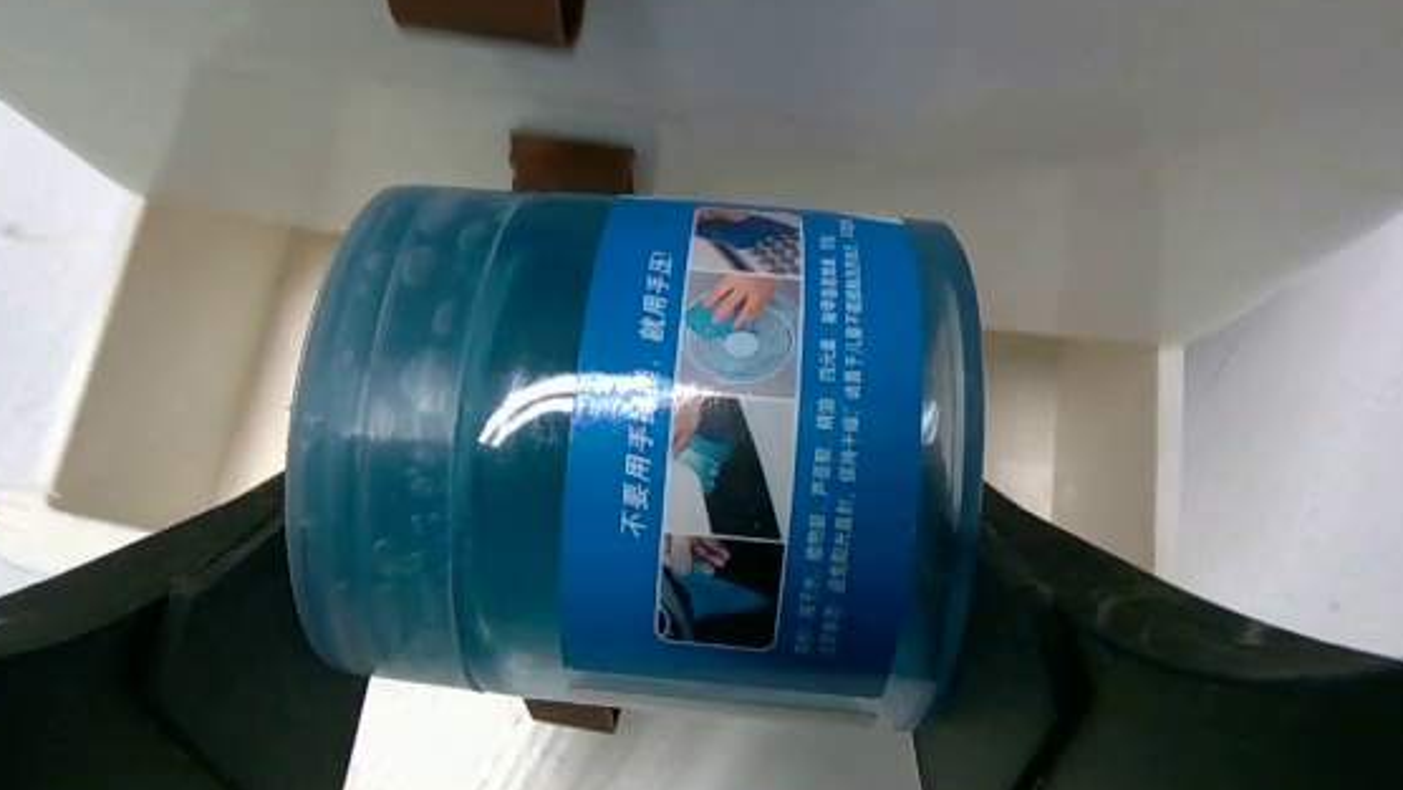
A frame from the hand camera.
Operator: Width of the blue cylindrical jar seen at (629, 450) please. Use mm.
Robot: Something like 64 millimeters.
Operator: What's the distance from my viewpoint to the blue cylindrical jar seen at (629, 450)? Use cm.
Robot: The camera is 8.8 centimeters from the blue cylindrical jar seen at (629, 450).
